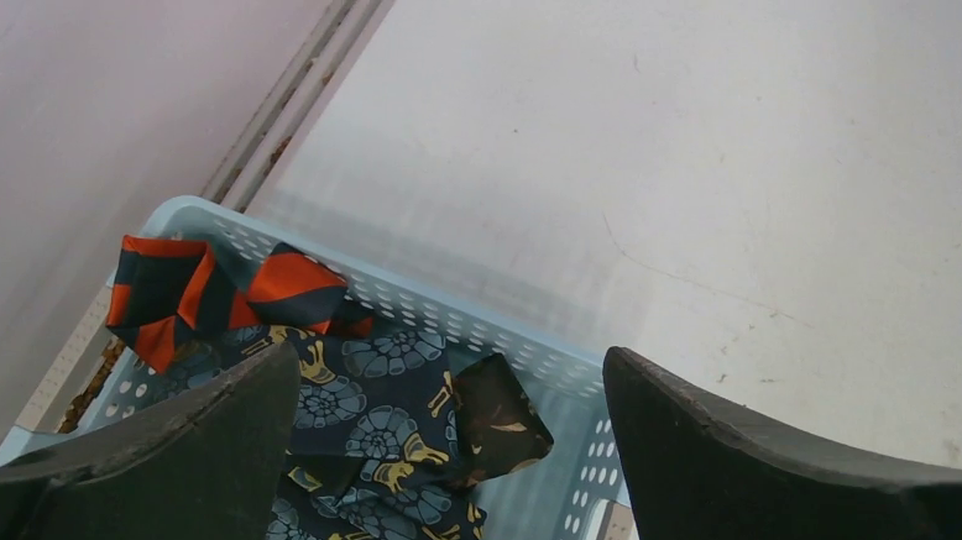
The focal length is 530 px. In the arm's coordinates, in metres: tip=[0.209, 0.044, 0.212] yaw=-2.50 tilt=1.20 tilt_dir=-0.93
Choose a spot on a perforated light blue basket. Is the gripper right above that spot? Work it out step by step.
Perforated light blue basket: pixel (537, 501)
Spot straight below the gripper: (447, 412)
Gap right in the picture ≈ 0.055 m
Gap up in the picture ≈ -0.048 m
Picture right, in the arm's axes = (cos(yaw), sin(yaw)) = (cos(-2.50), sin(-2.50)) = (-0.801, -0.598)
Picture up, in the arm's axes = (-sin(yaw), cos(yaw)) = (0.598, -0.801)
Move = gap right · picture right + gap up · picture up = 0.055 · (-0.801, -0.598) + (-0.048) · (0.598, -0.801) = (-0.073, 0.006) m
Goal = tip + move = (0.209, 0.044) + (-0.073, 0.006) = (0.136, 0.050) m
Distance to move = √((-0.073)² + 0.006²) = 0.073 m
Lined up (within 0.02 m)? 0.073 ≥ 0.02, so no
